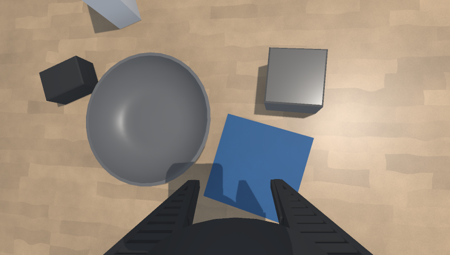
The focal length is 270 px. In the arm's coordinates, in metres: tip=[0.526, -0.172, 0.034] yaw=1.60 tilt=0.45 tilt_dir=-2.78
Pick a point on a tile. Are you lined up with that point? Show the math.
Tile: pixel (256, 164)
Spot straight below the gripper: (254, 166)
Offset right in the picture ≈ 0.001 m
Offset up in the picture ≈ 0.002 m
Picture right, in the arm's axes = (cos(yaw), sin(yaw)) = (cos(1.60), sin(1.60)) = (-0.029, 1.000)
Picture up, in the arm's axes = (-sin(yaw), cos(yaw)) = (-1.000, -0.029)
Move = offset right * picture right + offset up * picture up = 0.001 * (-0.029, 1.000) + 0.002 * (-1.000, -0.029) = (-0.002, 0.001) m
Target = tip + move = (0.526, -0.172) + (-0.002, 0.001) = (0.524, -0.171) m
Length of the move = sqrt((-0.002)^2 + 0.001^2) = 0.002 m
Lined up (within 0.02 m)? 0.002 < 0.02, so yes
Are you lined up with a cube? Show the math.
Cube: pixel (295, 79)
Spot straight below the gripper: (254, 166)
Offset right in the picture ≈ 0.038 m
Offset up in the picture ≈ 0.071 m
Picture right, in the arm's axes = (cos(yaw), sin(yaw)) = (cos(1.60), sin(1.60)) = (-0.029, 1.000)
Picture up, in the arm's axes = (-sin(yaw), cos(yaw)) = (-1.000, -0.029)
Move = offset right * picture right + offset up * picture up = 0.038 * (-0.029, 1.000) + 0.071 * (-1.000, -0.029) = (-0.072, 0.036) m
Target = tip + move = (0.526, -0.172) + (-0.072, 0.036) = (0.454, -0.136) m
Length of the move = sqrt((-0.072)^2 + 0.036^2) = 0.080 m
Lined up (within 0.02 m)? 0.080 >= 0.02, so no
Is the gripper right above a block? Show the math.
Block: pixel (69, 80)
Spot straight below the gripper: (254, 166)
Offset right in the picture ≈ -0.184 m
Offset up in the picture ≈ 0.089 m
Picture right, in the arm's axes = (cos(yaw), sin(yaw)) = (cos(1.60), sin(1.60)) = (-0.029, 1.000)
Picture up, in the arm's axes = (-sin(yaw), cos(yaw)) = (-1.000, -0.029)
Move = offset right * picture right + offset up * picture up = -0.184 * (-0.029, 1.000) + 0.089 * (-1.000, -0.029) = (-0.084, -0.187) m
Target = tip + move = (0.526, -0.172) + (-0.084, -0.187) = (0.442, -0.359) m
Length of the move = sqrt((-0.084)^2 + (-0.187)^2) = 0.205 m
Lined up (within 0.02 m)? 0.205 >= 0.02, so no
